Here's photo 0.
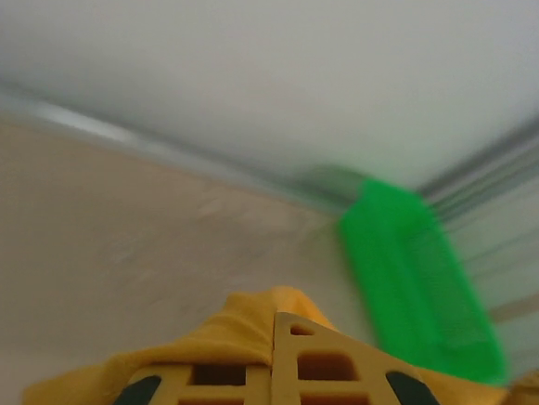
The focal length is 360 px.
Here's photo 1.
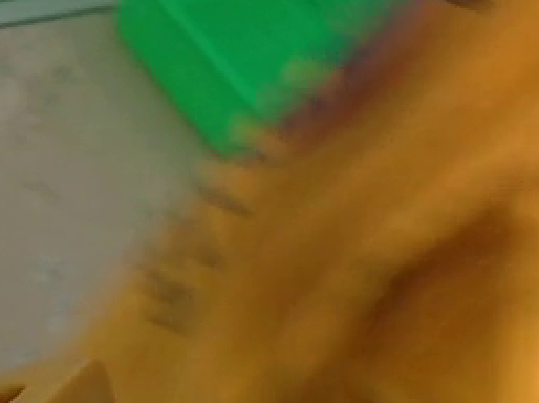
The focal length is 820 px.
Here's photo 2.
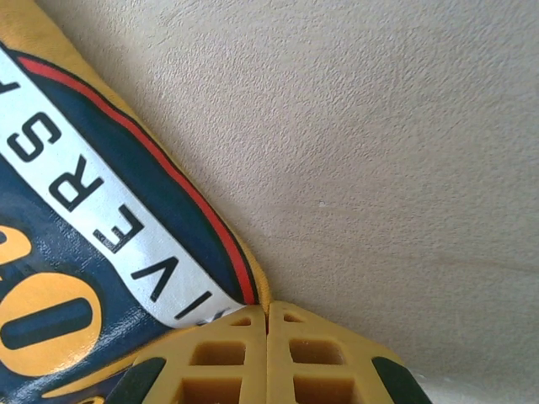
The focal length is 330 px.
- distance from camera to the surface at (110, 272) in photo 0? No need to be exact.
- The depth is 37 centimetres.
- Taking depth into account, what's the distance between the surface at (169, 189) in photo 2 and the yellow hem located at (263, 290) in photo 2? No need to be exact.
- They're about 4 centimetres apart.
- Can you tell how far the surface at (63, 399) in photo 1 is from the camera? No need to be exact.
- Estimated at 9 centimetres.
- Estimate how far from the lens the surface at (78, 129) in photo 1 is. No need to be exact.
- Maybe 61 centimetres.
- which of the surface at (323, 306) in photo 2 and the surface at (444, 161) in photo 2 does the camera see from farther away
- The surface at (323, 306) in photo 2 is further.
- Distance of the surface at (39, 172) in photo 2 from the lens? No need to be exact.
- Its depth is about 9 centimetres.
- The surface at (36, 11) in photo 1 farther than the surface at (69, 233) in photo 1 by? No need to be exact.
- By about 10 centimetres.
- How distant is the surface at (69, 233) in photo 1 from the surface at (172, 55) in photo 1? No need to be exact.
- Best guess: 15 centimetres.
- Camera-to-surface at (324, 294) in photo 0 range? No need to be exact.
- Its depth is about 57 centimetres.
